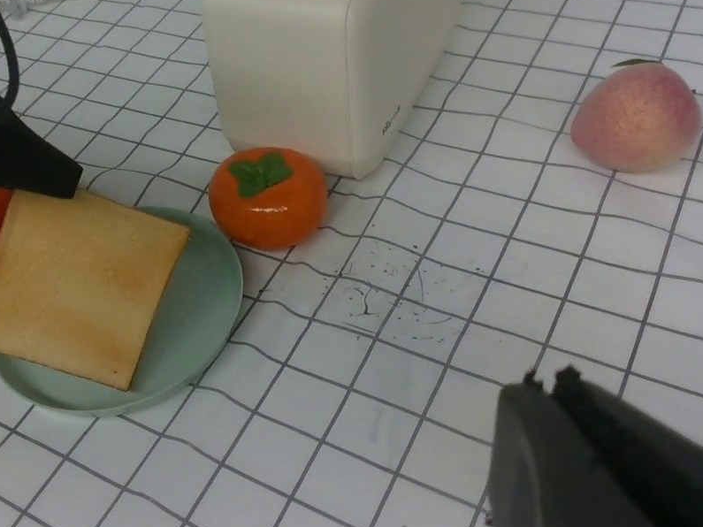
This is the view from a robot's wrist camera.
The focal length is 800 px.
Q: If the two vertical halves of the frame changed places, would the peach be found to the right of the centre line?
A: No
Q: If the toast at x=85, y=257 rolls and bumps the orange persimmon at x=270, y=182, does the orange persimmon get pushed left or right as the camera sees it?
A: Right
Q: Tap the peach on its left side, camera view. Does the peach end up farther or closer, relative to the orange persimmon?
A: Farther
Q: If fog creeps into the image from the bottom edge, which of the toast or the toaster is swallowed first?
A: The toast
Q: If you tore the picture into two strips with a vertical tear separating the toaster from the toast, which strip would the toaster be on, the left or right strip?
A: Right
